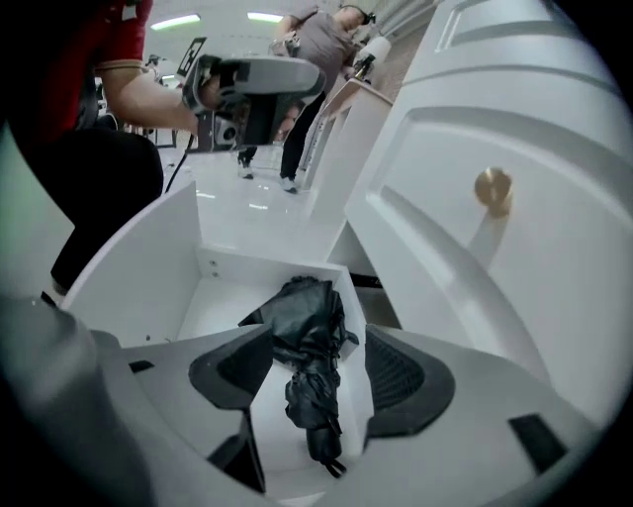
Quick one: pixel (298, 262) or pixel (427, 151), which is farther out from the camera?
Answer:
It would be pixel (298, 262).
Depth ordering question: pixel (437, 158) in front of pixel (406, 155) relative to the camera?
Answer:
Yes
Which sits in front relative to the camera, pixel (412, 156) or pixel (226, 335)?
Answer:
Pixel (226, 335) is in front.
